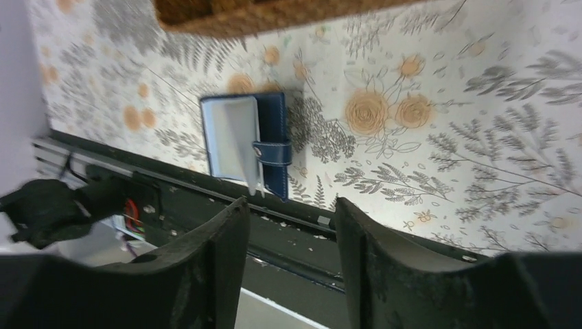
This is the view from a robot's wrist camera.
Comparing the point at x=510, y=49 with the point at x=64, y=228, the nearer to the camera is the point at x=510, y=49.
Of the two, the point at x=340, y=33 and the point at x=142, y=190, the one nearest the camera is the point at x=340, y=33.
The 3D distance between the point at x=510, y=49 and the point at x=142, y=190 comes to 48.7 centimetres.
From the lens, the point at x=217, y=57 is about 34.2 centimetres away.
